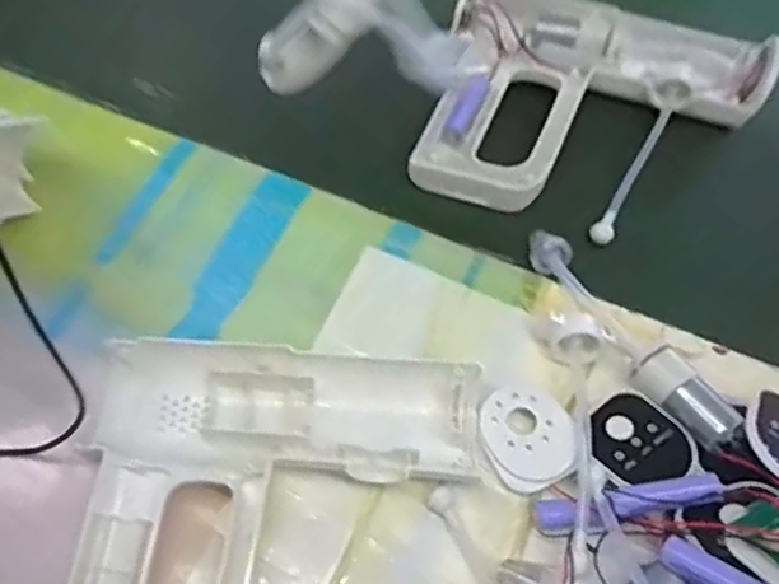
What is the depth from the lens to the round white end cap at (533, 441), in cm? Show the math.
Edge pixels: (525, 388), (525, 495)
Physical size across the view ≈ 5.7 cm
Apparent size = 495 − 388 = 107 px
Focal length ≈ 740 px
Distance = focal length × physical size / apparent size = 740 × 5.7 / 107 = 39.4 cm
